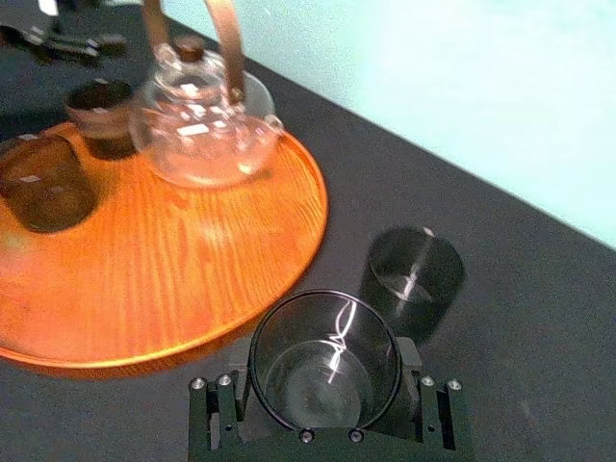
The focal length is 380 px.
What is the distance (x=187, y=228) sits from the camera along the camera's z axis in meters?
0.343

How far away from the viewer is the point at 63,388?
0.801 feet

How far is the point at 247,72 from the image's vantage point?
22.84 inches

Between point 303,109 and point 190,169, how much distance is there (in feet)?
0.712

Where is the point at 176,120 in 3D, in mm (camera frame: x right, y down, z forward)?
(-118, -102, 332)

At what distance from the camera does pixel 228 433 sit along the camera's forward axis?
0.459ft

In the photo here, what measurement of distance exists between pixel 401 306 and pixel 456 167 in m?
0.243

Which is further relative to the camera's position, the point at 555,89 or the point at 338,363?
the point at 555,89

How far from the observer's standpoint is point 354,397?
0.188 metres

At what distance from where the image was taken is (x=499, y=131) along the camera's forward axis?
1.256 feet

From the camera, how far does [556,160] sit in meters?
0.357

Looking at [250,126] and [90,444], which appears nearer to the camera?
[90,444]

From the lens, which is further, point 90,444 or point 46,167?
point 46,167

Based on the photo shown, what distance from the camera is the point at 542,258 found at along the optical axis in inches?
13.26

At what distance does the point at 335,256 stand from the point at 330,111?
0.831ft

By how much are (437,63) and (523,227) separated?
0.622 ft

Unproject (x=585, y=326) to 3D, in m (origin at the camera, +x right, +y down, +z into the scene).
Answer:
(0.213, 0.070, 0.290)
